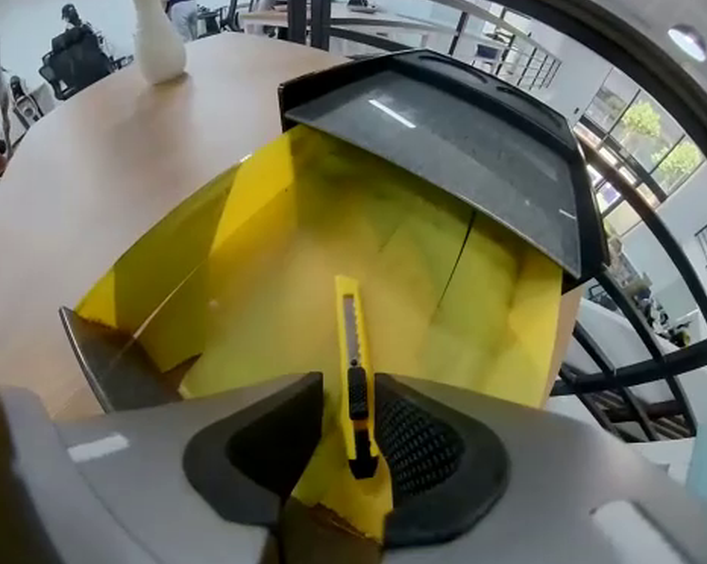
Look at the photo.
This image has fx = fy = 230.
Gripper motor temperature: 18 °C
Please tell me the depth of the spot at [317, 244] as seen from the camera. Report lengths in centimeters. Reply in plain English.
Around 15.1 centimetres.
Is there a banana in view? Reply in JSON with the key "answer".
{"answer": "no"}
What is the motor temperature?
The gripper motor temperature is 18 °C.
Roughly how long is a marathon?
A marathon is about 42.2 kilometres long.
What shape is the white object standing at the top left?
It is vase-shaped, with a narrower top and a rounded, wider lower part.
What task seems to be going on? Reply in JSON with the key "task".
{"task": "picking up or putting down a yellow utility knife with the gripper"}
